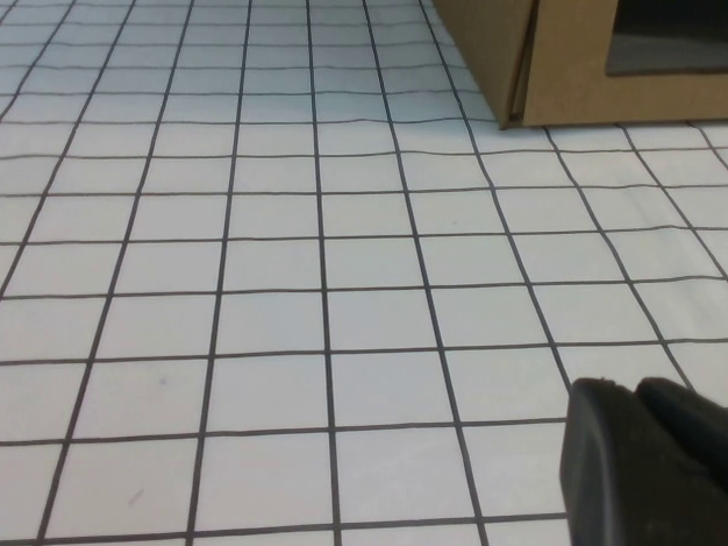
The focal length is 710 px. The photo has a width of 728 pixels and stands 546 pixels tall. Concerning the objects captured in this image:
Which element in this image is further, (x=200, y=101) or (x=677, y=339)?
(x=200, y=101)

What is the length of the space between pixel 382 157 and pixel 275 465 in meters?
0.216

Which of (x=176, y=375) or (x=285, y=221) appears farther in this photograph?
(x=285, y=221)

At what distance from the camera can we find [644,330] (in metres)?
0.308

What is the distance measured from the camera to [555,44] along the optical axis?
1.306 ft

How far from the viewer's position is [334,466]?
25.0cm

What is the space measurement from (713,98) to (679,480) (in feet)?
1.361

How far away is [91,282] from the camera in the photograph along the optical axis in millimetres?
323

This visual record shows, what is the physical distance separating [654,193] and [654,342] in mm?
119

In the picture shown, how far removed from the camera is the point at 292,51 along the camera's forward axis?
20.63 inches

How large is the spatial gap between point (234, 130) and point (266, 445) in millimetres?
235

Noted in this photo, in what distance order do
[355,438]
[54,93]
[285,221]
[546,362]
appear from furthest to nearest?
[54,93], [285,221], [546,362], [355,438]

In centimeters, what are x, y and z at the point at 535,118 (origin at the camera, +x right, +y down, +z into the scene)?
(10.3, -9.3, 42.7)

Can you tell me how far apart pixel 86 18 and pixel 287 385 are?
418 mm

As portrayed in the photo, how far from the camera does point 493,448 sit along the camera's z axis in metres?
0.258

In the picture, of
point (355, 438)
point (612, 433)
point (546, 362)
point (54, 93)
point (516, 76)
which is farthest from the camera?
point (54, 93)

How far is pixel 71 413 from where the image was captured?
0.872 ft

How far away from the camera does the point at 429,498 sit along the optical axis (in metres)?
0.241

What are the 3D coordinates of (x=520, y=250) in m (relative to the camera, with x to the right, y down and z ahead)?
(0.077, -0.011, 0.348)

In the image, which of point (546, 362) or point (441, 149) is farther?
point (441, 149)

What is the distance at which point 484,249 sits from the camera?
34.8 cm

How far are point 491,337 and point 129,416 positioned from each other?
149 millimetres

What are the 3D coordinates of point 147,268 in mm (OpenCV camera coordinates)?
(-101, -2, 331)
